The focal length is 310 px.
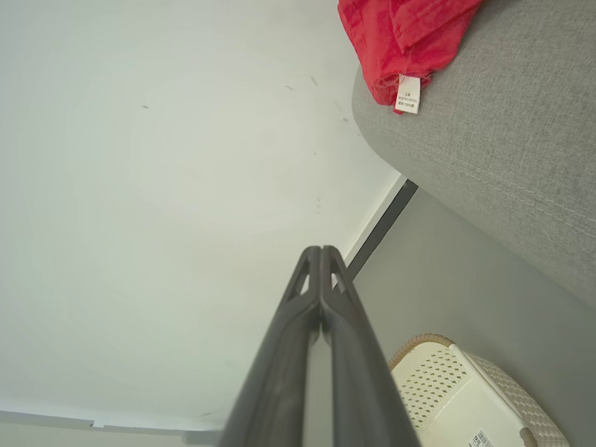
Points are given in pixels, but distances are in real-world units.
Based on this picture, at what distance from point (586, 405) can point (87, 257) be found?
0.936 meters

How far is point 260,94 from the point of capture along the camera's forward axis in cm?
59.4

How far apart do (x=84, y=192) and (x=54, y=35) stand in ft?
0.885

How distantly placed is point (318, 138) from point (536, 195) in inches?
20.15

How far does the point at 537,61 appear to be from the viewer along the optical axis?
167 millimetres

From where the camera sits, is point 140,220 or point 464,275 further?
point 140,220

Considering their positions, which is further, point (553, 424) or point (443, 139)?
point (553, 424)

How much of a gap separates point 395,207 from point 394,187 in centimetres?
5.5

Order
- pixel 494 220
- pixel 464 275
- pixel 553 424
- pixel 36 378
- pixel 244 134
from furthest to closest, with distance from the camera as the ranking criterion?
pixel 36 378, pixel 244 134, pixel 464 275, pixel 553 424, pixel 494 220

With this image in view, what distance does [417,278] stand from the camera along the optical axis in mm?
641

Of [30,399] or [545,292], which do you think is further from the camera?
[30,399]

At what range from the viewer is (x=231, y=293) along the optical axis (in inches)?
31.68

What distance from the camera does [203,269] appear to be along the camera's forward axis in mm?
759

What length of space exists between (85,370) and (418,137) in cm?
105.0

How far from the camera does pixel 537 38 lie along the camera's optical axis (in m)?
0.170

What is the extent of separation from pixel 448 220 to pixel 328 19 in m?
0.450

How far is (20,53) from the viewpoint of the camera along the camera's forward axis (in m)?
0.516

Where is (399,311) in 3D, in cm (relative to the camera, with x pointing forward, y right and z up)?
(65.4, 23.4, -20.3)

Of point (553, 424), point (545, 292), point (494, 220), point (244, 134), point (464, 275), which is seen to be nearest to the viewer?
point (494, 220)

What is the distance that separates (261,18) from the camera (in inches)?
21.22

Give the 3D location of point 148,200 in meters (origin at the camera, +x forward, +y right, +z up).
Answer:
(0.662, -0.311, 0.047)

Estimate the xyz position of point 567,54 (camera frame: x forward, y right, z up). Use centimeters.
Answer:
(15.0, 14.9, 9.5)

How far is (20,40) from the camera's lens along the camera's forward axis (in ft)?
1.669
